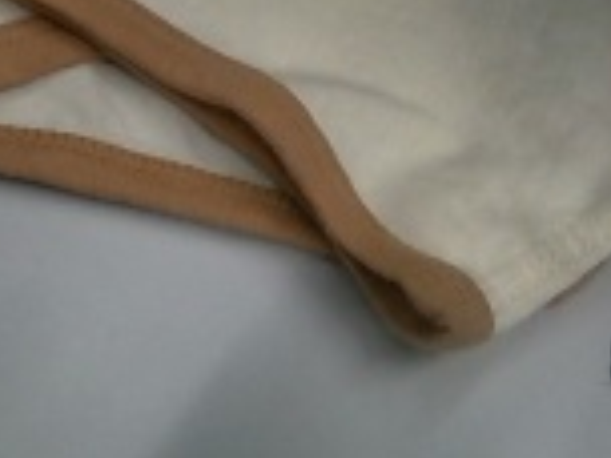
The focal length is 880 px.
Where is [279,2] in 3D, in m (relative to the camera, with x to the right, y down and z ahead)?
(-0.005, -0.047, 0.180)

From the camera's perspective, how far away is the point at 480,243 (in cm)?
16.9

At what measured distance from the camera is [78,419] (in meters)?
0.128

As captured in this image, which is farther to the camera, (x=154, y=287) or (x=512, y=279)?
(x=512, y=279)

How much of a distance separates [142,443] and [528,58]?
11.9 centimetres

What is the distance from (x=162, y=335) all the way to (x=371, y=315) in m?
0.037

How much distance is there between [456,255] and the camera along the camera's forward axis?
164mm

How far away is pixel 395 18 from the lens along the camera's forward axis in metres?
0.190

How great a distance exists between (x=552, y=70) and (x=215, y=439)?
0.368ft

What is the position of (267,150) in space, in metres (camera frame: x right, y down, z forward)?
(-0.007, -0.014, 0.152)

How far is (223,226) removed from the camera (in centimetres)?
15.2

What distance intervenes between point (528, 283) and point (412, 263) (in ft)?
0.106

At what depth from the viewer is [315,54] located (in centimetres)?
17.7

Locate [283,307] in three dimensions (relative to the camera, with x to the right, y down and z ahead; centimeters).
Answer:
(-0.4, 1.3, 14.9)

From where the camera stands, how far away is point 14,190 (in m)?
0.140

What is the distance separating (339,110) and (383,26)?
1.06 inches

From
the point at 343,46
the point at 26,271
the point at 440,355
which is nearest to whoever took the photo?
the point at 26,271

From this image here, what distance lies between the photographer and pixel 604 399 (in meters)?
0.164

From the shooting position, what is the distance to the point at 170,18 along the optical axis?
0.168 meters

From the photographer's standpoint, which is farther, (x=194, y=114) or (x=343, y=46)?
(x=343, y=46)

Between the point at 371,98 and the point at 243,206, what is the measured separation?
4.2cm

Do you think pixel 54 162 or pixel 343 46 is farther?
pixel 343 46

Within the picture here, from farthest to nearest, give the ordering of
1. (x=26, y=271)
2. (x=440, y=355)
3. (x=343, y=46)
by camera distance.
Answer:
(x=343, y=46) → (x=440, y=355) → (x=26, y=271)
